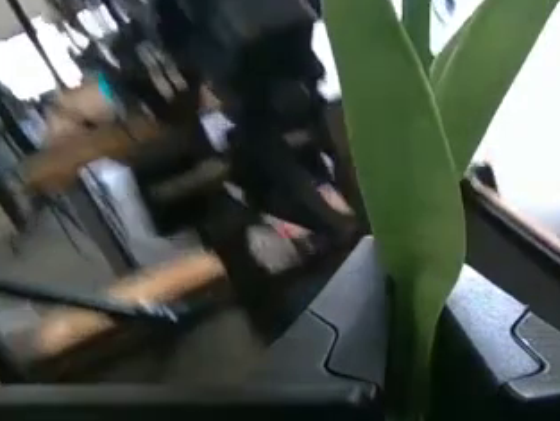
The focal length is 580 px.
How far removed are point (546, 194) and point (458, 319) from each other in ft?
8.526

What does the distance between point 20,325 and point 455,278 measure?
0.885 metres

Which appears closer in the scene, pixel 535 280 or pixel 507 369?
pixel 507 369

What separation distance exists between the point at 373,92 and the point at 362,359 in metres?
0.039

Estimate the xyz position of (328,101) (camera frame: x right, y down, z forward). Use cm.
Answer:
(3.0, -6.6, 34.8)

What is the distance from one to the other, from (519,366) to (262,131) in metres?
0.291

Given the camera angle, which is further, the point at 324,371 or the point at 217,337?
the point at 217,337

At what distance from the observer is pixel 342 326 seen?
0.234ft

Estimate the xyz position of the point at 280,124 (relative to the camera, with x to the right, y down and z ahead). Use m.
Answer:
(0.001, -0.051, 0.342)

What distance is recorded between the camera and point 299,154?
33.9 cm

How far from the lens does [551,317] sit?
0.708 meters

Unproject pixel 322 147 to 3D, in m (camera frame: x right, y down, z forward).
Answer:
(0.026, -0.038, 0.347)

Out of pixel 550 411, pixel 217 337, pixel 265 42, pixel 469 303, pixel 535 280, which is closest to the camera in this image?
pixel 550 411

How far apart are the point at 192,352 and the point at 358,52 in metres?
0.875

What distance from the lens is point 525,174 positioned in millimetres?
2613

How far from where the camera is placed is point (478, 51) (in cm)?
9.1

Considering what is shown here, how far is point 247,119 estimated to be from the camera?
34.6 centimetres

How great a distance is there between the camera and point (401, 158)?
3.34 inches

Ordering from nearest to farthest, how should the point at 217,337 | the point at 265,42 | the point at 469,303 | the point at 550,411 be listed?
the point at 550,411 → the point at 469,303 → the point at 265,42 → the point at 217,337

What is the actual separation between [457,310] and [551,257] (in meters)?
0.777

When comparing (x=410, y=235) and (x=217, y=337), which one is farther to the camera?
(x=217, y=337)

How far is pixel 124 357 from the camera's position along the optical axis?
96.1cm

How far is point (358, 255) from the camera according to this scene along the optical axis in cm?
9.6
